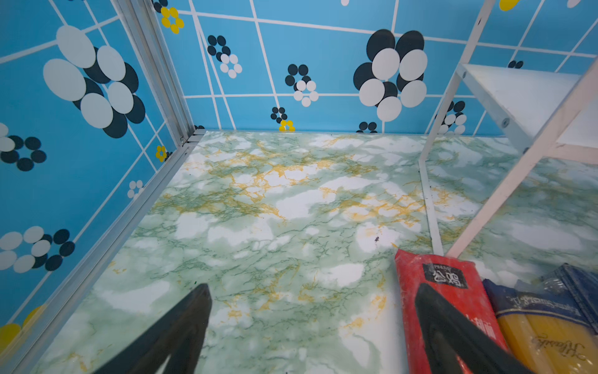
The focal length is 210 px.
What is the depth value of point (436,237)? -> 0.277m
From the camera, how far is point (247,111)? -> 0.479m
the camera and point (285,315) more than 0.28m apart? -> no
